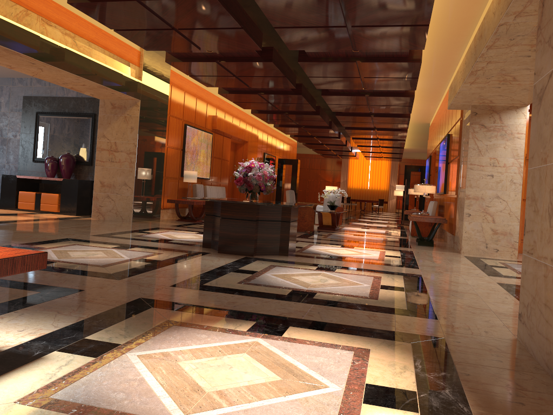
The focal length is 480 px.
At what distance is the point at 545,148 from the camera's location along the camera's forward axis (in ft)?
9.91

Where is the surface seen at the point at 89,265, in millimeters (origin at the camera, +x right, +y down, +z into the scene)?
(-1979, 813, 5075)

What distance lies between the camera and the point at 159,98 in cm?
1155

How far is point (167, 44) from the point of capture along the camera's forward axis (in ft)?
26.7

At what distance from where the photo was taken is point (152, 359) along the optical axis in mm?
2485

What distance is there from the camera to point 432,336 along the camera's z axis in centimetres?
327

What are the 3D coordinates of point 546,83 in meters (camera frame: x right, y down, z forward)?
(1.74, -0.67, 3.08)

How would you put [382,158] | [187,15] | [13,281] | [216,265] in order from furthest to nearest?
[382,158], [187,15], [216,265], [13,281]

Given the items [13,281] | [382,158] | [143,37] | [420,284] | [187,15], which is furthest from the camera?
[382,158]

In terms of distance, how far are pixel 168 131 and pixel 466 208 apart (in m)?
7.39

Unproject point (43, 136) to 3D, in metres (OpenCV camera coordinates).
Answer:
(-6.09, -1.34, 12.51)

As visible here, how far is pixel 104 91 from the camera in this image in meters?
9.89

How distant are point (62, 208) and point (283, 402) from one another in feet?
35.1

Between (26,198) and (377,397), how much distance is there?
11.6 metres

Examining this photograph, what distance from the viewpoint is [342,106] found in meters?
12.7

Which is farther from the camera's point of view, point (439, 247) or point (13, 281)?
point (439, 247)

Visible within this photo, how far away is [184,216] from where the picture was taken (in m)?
12.1

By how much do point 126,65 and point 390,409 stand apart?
9.65 m

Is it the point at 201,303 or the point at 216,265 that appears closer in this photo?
the point at 201,303

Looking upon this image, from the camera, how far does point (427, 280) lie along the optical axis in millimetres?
5592

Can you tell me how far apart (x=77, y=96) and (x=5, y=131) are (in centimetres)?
237

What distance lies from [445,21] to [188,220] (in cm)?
733
